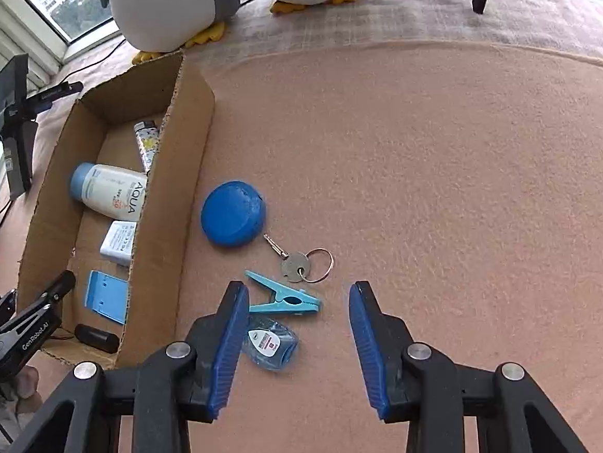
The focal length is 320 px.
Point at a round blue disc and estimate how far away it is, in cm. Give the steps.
Position in the image: (234, 206)
Edge pixels: (204, 233), (260, 196)
Size in the image = sqrt((260 - 204)**2 + (233 - 196)**2) = 67 px
Real size ~ 5.0 cm
Depth = focal length * real size / size in the image = 320 * 5.0 / 67 = 23.9 cm
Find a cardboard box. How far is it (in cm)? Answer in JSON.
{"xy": [130, 96], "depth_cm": 29.3}
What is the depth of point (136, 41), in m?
0.350
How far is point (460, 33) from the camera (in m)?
0.258
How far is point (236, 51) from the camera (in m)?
0.328
